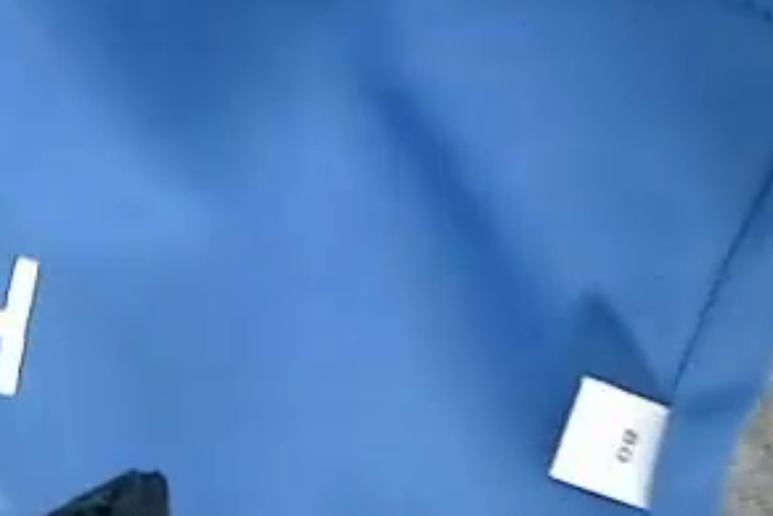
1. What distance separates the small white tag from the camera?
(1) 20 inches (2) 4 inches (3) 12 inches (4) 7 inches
(4) 7 inches
